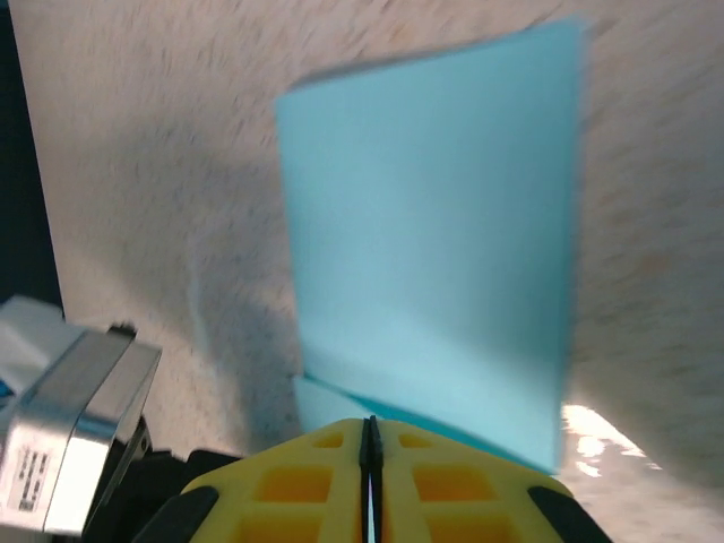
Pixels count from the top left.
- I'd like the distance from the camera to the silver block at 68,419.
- 10.9 cm
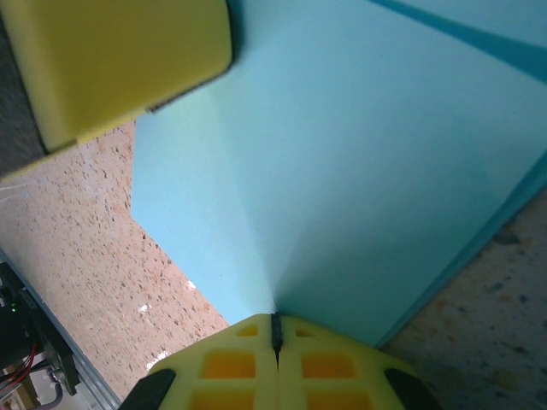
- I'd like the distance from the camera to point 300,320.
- 8.5 cm
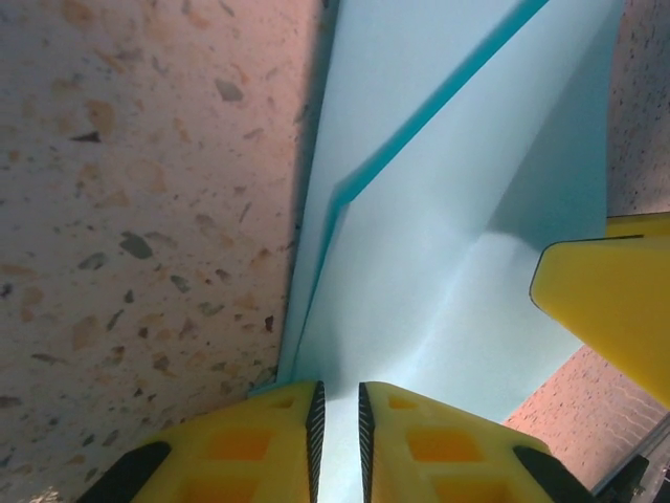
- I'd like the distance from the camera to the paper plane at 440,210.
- 9.3 cm
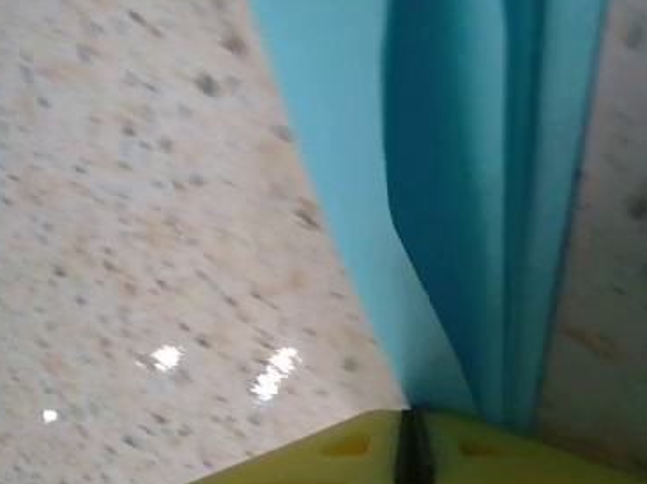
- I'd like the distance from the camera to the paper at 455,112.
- 7.1 cm
